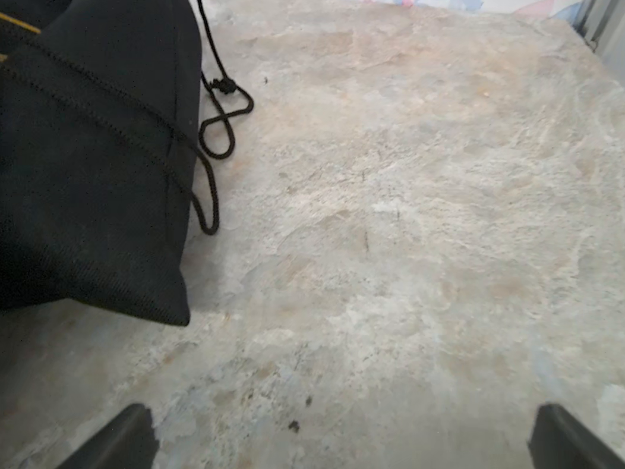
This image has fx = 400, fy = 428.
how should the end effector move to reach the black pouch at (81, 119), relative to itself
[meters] 0.110 m left / 0.042 m up / 0.095 m forward
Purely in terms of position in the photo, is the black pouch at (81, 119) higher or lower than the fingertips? higher
